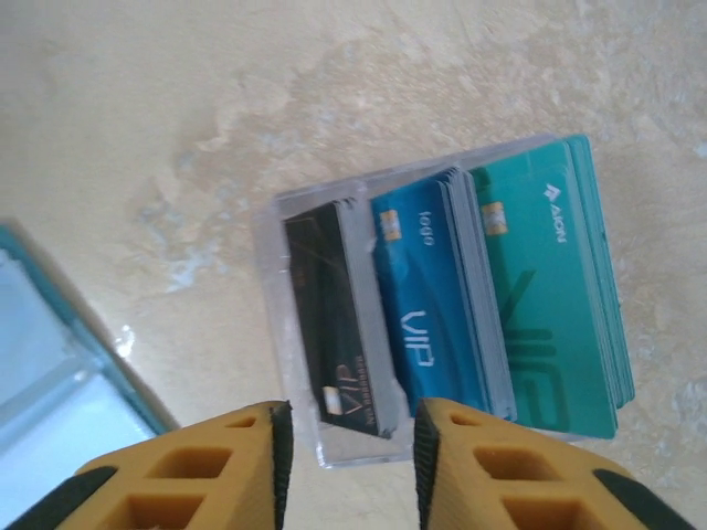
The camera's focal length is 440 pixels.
If the photo were rotated 180 degrees, would the blue credit card located at (423,289) be to the left or right of the teal credit card located at (550,264)?
right

Suppose the blue credit card located at (423,289) is rotated so it points at the teal credit card located at (550,264). Does it then point right or left in the camera's view?
right

